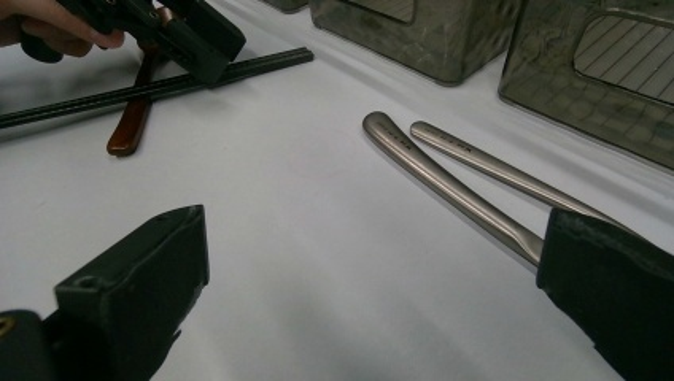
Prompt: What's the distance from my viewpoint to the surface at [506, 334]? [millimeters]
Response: 126 millimeters.

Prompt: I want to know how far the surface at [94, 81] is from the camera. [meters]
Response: 0.273 meters.

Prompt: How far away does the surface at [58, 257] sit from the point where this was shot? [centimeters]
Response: 17.2 centimeters.

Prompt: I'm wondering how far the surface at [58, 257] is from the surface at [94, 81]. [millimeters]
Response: 167 millimeters.

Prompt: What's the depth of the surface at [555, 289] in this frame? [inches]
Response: 3.4 inches.

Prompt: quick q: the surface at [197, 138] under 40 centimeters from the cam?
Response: Yes.

